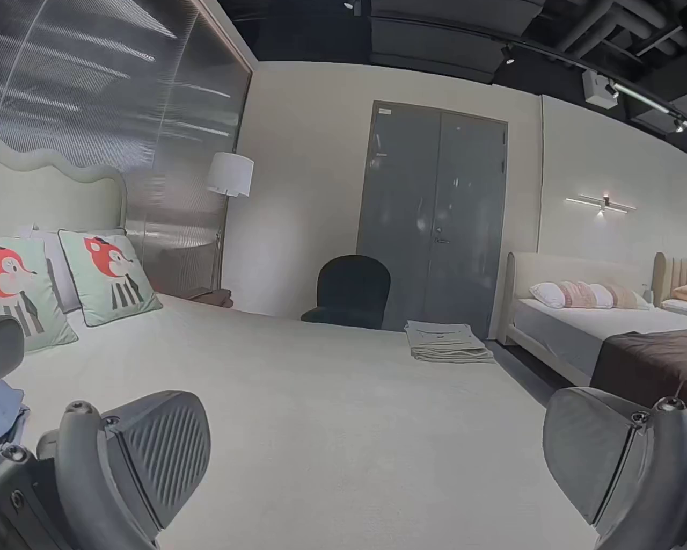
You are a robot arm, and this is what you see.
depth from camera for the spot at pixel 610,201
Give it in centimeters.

251.5 cm

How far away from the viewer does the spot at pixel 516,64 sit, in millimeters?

2485 mm

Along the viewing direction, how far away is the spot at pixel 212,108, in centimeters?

228.3 cm

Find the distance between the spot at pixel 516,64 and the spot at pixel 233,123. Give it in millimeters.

3175 mm

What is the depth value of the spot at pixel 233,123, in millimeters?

2706 mm

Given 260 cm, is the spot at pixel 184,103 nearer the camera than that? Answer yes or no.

yes

